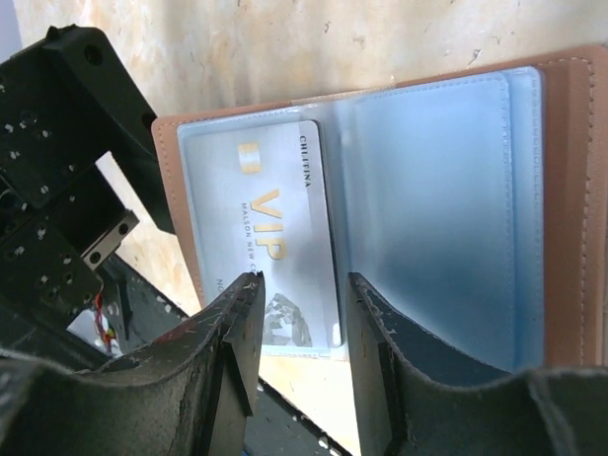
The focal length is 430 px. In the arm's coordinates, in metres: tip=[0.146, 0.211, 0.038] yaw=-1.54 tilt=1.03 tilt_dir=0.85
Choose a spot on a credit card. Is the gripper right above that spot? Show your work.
Credit card: at (253, 167)
Spot straight below the gripper: (319, 275)
Gap right in the image: about -0.024 m
Gap up in the image: about 0.038 m
Image right, in the arm's axes = (cos(yaw), sin(yaw)) = (cos(-1.54), sin(-1.54)) = (0.031, -1.000)
Image up, in the arm's axes = (-sin(yaw), cos(yaw)) = (1.000, 0.031)
Move = gap right * image right + gap up * image up = -0.024 * (0.031, -1.000) + 0.038 * (1.000, 0.031) = (0.037, 0.025) m
New position = tip + move = (0.146, 0.211) + (0.037, 0.025) = (0.183, 0.236) m
Length of the move = sqrt(0.037^2 + 0.025^2) = 0.045 m
Lined up (within 0.02 m)? 0.045 >= 0.02, so no
